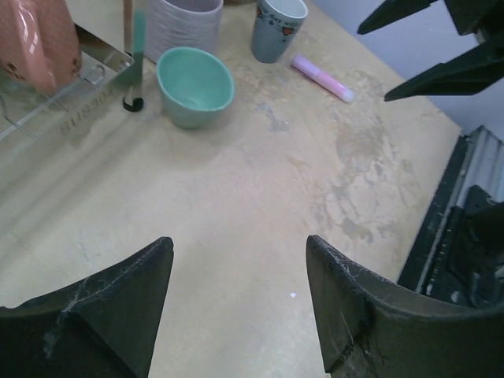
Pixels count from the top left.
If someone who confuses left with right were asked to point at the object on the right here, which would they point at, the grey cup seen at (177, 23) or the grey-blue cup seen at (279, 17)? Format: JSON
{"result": "the grey cup"}

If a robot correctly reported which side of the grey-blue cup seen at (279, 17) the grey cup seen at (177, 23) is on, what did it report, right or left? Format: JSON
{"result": "left"}

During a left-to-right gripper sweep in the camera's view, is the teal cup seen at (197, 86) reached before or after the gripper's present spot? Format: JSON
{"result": "before"}

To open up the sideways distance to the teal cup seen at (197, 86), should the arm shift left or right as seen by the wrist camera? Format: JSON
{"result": "right"}

